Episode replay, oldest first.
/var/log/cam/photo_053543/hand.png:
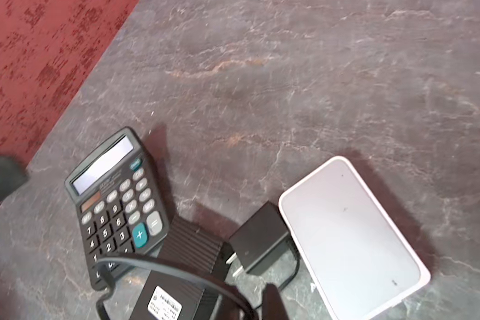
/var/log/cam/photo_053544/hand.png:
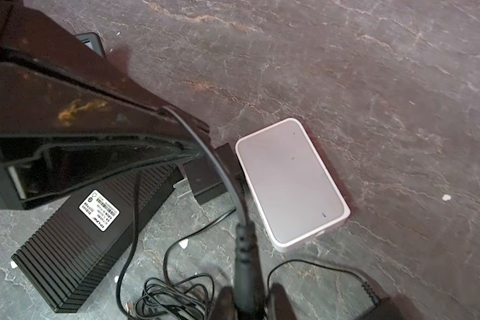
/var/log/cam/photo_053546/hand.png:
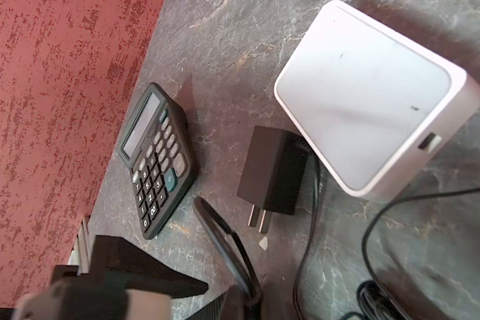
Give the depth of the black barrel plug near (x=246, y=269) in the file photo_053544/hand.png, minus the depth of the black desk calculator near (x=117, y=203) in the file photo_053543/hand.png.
-0.274 m
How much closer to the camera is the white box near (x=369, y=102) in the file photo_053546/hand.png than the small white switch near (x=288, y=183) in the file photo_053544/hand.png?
0.124 m
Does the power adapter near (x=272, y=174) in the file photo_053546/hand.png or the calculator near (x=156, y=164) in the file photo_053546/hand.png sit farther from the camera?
the calculator
